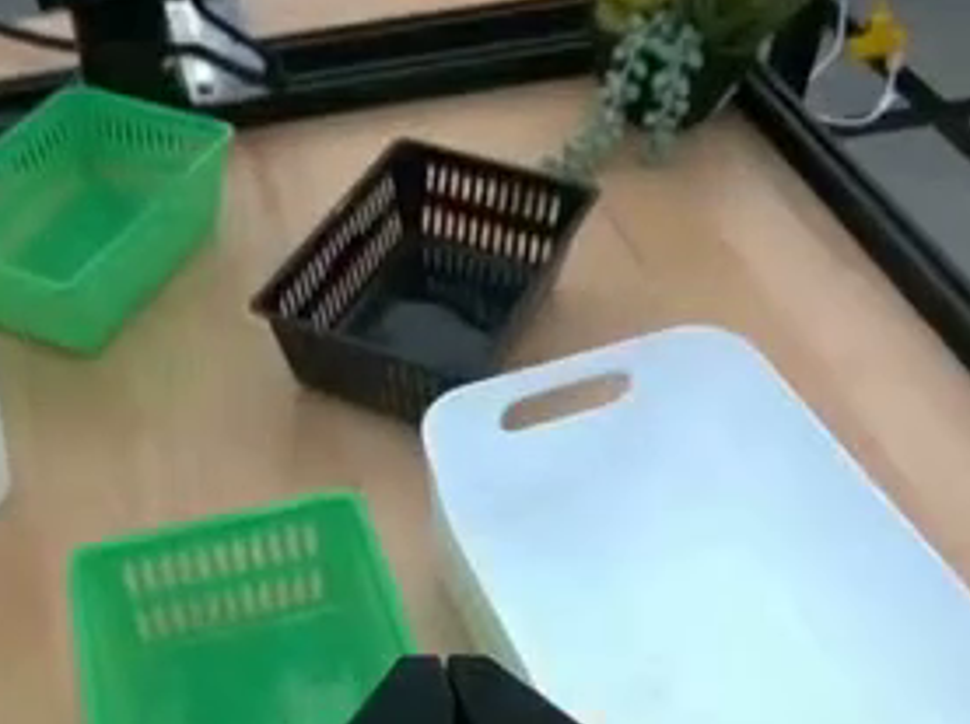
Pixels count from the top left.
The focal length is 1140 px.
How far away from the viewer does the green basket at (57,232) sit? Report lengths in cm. 61.8 centimetres
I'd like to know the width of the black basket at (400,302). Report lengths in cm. 10.2 centimetres
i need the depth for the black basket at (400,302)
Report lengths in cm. 57.6 centimetres
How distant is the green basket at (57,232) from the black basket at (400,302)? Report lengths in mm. 194 millimetres
